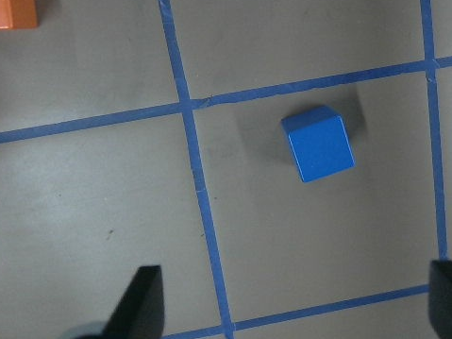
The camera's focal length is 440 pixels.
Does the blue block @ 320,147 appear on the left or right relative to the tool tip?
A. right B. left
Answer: A
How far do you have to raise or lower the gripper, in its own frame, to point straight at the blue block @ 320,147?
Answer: up: 0.2 inches
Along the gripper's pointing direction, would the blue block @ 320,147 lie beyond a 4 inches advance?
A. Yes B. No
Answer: A
